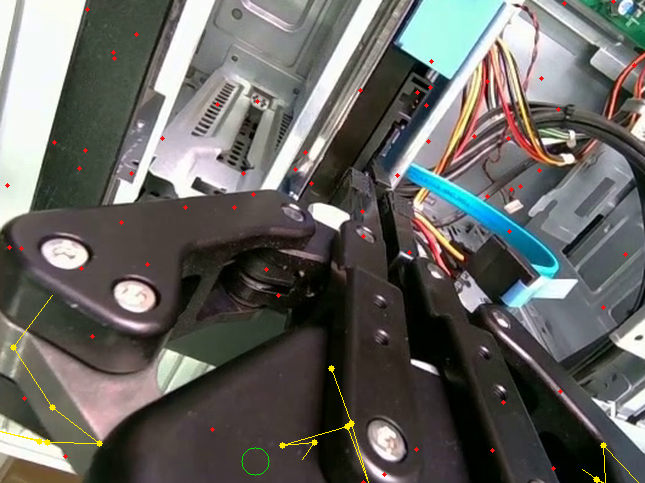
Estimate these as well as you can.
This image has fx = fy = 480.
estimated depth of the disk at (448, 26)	0.137 m
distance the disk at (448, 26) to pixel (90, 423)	0.131 m
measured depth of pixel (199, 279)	0.094 m
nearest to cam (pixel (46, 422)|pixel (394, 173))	Pixel (46, 422)
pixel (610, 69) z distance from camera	0.280 m
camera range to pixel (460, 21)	0.136 m
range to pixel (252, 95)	0.277 m
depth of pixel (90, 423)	0.061 m
